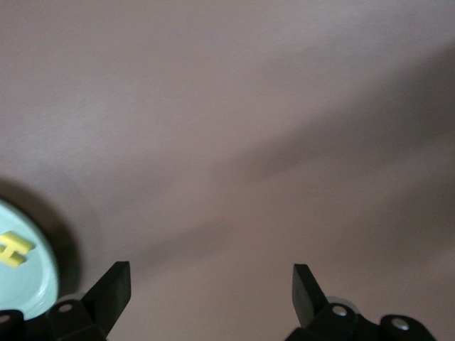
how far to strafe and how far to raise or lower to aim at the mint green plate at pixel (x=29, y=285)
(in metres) 0.216 m left; 0.077 m down
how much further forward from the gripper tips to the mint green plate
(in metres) 0.137 m
